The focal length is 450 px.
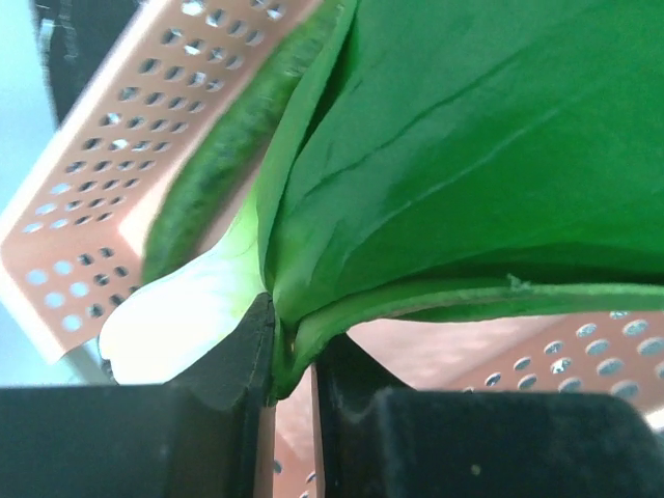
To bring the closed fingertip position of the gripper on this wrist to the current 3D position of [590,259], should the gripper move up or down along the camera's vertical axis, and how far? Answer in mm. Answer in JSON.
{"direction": "up", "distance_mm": 17}

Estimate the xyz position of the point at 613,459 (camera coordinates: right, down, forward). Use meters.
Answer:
(0.019, 0.014, 0.031)

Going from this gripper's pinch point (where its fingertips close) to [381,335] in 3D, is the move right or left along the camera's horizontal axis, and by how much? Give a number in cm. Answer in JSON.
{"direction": "right", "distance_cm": 3.9}

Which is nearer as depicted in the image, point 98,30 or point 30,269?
point 30,269

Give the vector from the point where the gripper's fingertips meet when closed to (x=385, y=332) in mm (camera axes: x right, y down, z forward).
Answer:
(41, 26, 95)

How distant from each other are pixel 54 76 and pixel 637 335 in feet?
1.085

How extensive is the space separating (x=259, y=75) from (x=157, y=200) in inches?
3.77

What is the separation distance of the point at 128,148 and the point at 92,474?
20.7cm

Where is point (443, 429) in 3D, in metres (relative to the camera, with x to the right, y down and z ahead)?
(0.008, 0.012, 0.031)

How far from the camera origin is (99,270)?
238 millimetres

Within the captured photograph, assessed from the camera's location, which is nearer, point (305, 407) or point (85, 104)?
point (85, 104)

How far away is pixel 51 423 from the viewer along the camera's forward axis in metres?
0.030

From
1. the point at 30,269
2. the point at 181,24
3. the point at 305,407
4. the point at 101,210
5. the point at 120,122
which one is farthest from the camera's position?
the point at 305,407

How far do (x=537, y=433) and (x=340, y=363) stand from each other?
0.192 feet

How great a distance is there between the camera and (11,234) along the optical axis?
19.8 centimetres

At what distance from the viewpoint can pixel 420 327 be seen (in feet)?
0.780

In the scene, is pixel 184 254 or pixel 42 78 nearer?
pixel 184 254

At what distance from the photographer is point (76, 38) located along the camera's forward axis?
255mm

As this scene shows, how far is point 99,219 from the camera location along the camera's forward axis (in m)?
0.242

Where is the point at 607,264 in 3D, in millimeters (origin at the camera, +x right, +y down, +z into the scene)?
(53, 3, 90)

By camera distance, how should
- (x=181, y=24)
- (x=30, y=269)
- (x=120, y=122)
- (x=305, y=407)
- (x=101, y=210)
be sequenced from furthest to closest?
1. (x=305, y=407)
2. (x=101, y=210)
3. (x=30, y=269)
4. (x=120, y=122)
5. (x=181, y=24)

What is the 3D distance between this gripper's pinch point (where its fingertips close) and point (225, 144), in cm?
10.4

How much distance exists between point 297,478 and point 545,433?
0.243m

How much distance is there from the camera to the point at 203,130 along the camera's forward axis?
9.23 inches

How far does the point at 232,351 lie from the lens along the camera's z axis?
94mm

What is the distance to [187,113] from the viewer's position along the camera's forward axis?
21.5 cm

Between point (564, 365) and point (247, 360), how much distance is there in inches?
5.95
